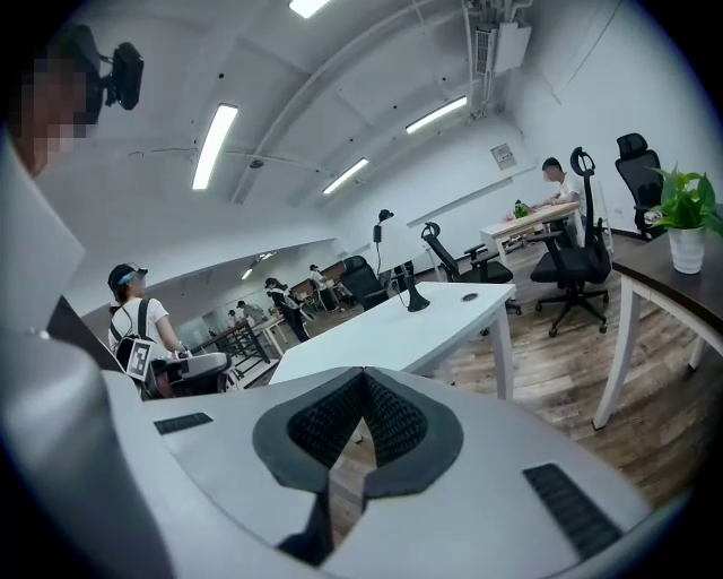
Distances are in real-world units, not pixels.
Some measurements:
The spot at <273, 204> and the spot at <307, 192> are 0.92 metres apart.
In this photo, of the spot at <473, 255> and the spot at <453, 141>, the one closer to the camera is the spot at <473, 255>.
The camera is separated from the spot at <481, 260> by 1.20 metres.
The estimated distance from the spot at <481, 260> to the spot at <428, 173> is 3.56 metres.
The 3D distance between the spot at <473, 255> and the spot at <453, 141> comes to 3.43 metres.
The camera is separated from the spot at <334, 166> by 3.47 metres.
